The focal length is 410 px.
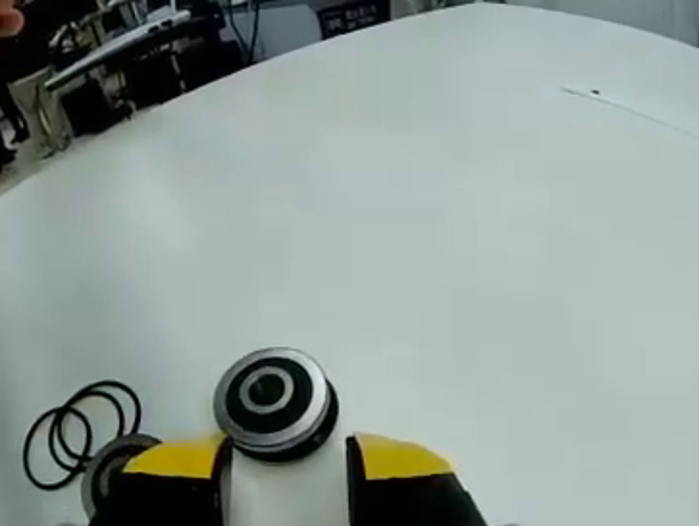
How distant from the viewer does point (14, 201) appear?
36.4cm

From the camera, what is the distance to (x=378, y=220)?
0.761 feet

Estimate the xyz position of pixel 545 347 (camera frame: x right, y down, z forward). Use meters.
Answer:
(0.083, 0.035, 0.153)

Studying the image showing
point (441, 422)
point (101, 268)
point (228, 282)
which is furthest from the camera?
point (101, 268)

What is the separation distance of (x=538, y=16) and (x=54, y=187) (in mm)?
938

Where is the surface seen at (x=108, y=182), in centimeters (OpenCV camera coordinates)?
(-23.2, -7.9, 34.2)

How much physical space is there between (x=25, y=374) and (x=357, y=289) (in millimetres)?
191

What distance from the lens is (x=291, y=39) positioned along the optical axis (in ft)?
6.523

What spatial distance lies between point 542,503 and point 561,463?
0.016 m

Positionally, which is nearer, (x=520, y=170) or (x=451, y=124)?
(x=520, y=170)

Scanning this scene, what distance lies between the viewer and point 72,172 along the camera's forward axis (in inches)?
15.23

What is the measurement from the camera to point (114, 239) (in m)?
0.259

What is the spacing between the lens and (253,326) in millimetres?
183

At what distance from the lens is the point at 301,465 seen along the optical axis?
131 mm

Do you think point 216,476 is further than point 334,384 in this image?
No

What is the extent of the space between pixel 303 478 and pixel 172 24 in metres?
0.662

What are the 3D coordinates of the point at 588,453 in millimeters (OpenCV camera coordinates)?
(89, 67, 116)

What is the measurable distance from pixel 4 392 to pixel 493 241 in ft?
0.931

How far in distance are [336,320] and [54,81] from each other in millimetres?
684

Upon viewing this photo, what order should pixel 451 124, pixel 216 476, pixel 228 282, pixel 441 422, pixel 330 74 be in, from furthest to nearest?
1. pixel 330 74
2. pixel 451 124
3. pixel 228 282
4. pixel 441 422
5. pixel 216 476

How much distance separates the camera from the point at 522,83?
380 mm

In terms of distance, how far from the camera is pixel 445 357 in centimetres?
15.9

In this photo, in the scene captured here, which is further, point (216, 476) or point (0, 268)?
point (0, 268)
